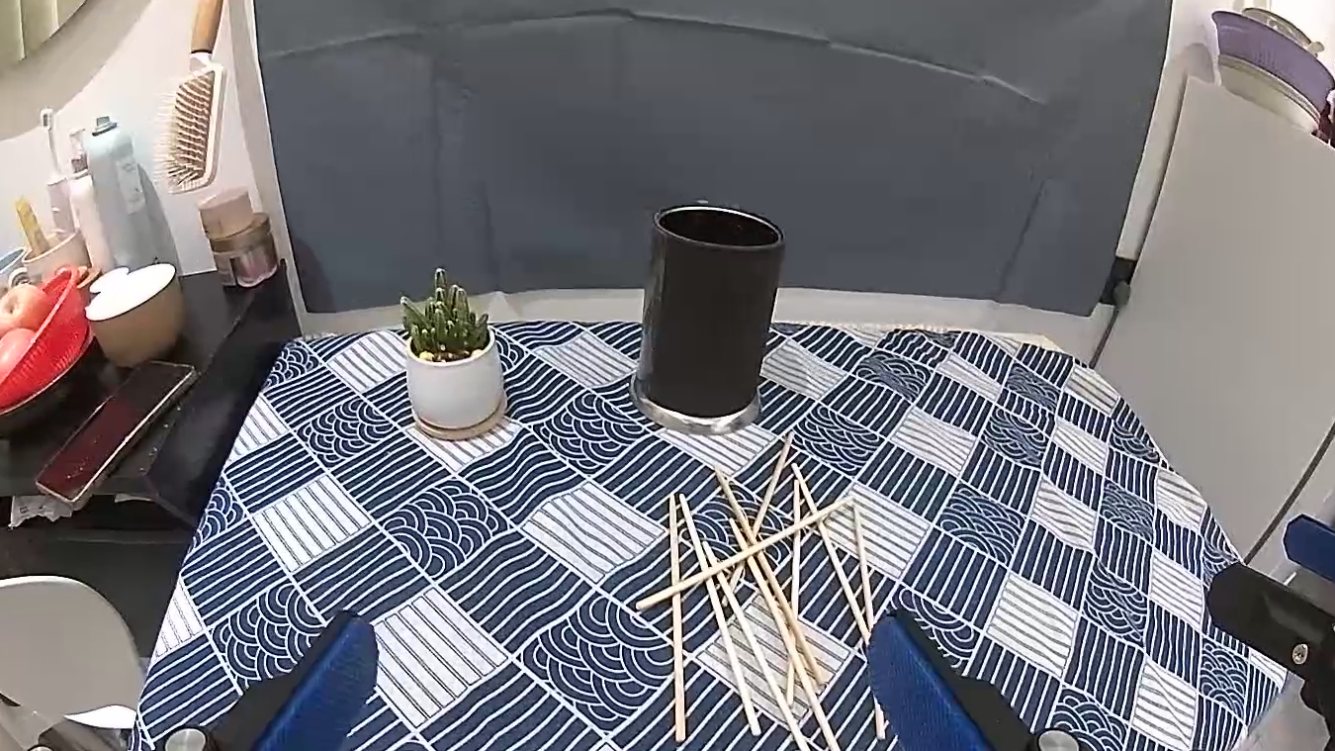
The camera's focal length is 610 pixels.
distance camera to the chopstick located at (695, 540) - 41.3 centimetres
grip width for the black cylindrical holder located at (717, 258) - 9.9 centimetres
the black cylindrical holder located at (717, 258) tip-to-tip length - 19.2 centimetres
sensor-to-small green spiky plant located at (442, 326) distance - 43.7 centimetres
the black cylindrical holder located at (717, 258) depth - 41.4 centimetres
